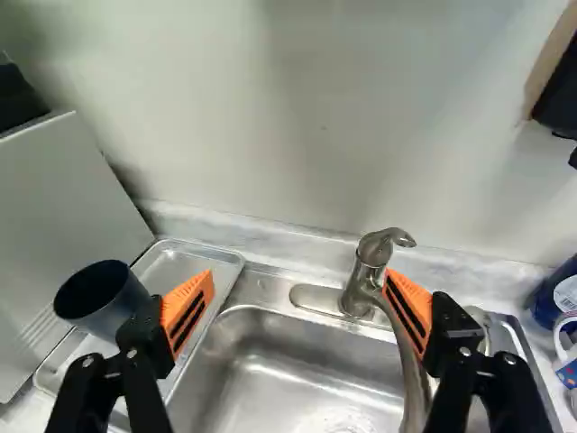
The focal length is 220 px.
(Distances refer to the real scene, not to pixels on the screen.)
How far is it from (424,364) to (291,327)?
35.6 centimetres

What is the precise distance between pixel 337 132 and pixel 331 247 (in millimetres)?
229

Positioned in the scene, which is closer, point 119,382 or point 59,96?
point 119,382

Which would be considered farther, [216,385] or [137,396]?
[216,385]

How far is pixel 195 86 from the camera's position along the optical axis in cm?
32.7

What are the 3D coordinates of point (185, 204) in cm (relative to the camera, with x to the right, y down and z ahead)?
(-26.6, -5.0, 51.5)

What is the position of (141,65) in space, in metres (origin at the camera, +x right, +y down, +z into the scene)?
(-0.238, -0.245, 0.323)

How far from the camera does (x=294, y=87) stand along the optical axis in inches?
11.62

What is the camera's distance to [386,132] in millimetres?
306

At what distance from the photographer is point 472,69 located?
238 millimetres

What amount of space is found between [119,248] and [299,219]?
0.368 metres

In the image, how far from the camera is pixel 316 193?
1.330 feet

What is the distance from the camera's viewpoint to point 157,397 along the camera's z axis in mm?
87

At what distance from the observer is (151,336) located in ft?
0.363

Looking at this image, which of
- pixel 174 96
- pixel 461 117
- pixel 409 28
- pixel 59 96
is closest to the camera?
pixel 409 28

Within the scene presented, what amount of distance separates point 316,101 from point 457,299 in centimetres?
46.6

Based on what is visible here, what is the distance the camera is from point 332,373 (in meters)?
0.496

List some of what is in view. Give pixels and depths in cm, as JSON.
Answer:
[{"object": "faucet", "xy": [365, 274], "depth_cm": 32.6}, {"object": "metal tray", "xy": [231, 261], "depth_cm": 50.3}]
